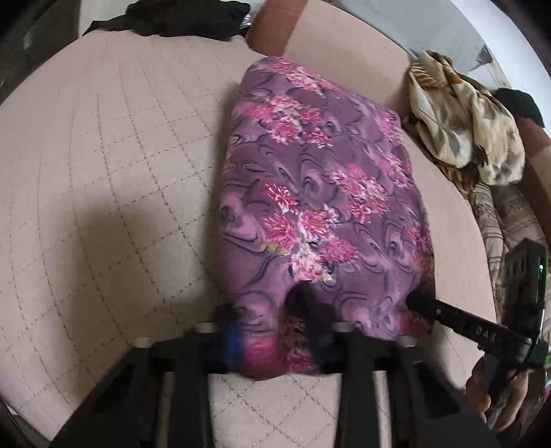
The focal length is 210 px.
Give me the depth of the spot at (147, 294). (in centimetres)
It's 9 centimetres away.
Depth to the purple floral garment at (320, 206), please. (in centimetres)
I'd estimate 14 centimetres.
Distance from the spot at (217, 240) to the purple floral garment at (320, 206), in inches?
About 3 inches apart.
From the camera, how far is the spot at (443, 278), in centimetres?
Roughly 20 centimetres.
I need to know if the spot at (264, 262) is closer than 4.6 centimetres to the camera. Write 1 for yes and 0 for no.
0
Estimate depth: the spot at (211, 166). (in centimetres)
The depth is 14 centimetres.
